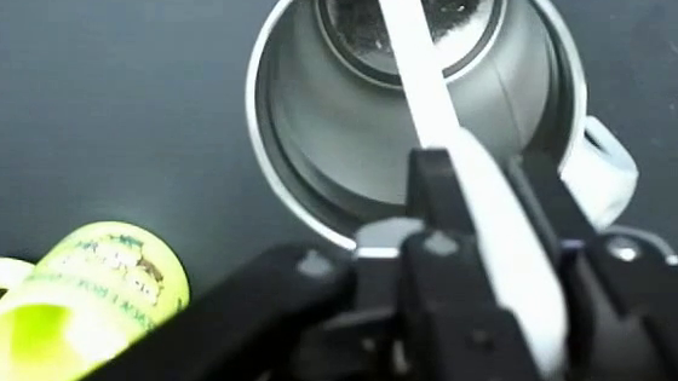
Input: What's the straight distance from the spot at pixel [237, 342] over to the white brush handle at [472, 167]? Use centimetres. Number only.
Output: 7.2
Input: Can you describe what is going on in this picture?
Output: A black gripper is holding a long white utensil over an open, shiny metal container with a white handle. A bright yellow-green printed cup is at the lower left. Everything is on a plain dark surface.
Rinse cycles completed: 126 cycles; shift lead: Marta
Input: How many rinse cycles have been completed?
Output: 126 cycles
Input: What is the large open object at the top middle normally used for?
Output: It is normally used for holding liquids.
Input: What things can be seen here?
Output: Metal container, white utensil, yellow-green cup, black gripper
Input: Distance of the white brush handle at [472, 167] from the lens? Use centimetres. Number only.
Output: 16.4
